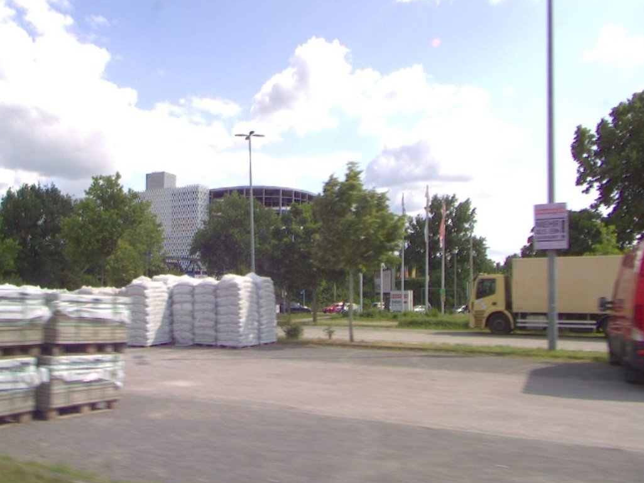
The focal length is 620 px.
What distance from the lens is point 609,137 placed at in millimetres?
55494

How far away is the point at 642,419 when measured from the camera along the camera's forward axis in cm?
908

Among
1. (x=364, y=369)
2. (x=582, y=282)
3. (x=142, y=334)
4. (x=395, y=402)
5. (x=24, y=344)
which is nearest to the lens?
(x=24, y=344)

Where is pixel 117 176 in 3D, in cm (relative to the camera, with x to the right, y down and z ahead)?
(-2203, -688, 6438)

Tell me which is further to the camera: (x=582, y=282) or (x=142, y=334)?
(x=582, y=282)

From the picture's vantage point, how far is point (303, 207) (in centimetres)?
4013

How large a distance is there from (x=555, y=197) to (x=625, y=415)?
1002 centimetres

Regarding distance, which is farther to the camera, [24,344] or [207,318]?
[207,318]

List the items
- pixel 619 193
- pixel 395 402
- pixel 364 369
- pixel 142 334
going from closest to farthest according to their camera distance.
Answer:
pixel 395 402 → pixel 364 369 → pixel 142 334 → pixel 619 193

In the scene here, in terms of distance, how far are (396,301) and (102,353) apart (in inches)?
2370

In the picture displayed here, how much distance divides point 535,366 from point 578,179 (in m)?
45.0

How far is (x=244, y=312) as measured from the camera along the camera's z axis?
18615mm

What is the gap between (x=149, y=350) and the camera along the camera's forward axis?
57.0ft

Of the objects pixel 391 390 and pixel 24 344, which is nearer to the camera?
pixel 24 344

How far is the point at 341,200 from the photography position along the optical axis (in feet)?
67.2

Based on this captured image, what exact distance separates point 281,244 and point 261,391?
28.7m

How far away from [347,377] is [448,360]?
4983mm

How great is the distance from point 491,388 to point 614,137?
50.1 meters

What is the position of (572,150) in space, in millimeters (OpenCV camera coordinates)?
(21086, -7367, 58589)

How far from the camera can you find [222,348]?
1851 centimetres

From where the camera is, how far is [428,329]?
35961mm

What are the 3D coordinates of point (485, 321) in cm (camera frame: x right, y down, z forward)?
(789, 384, 3215)

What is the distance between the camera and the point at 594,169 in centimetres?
5660
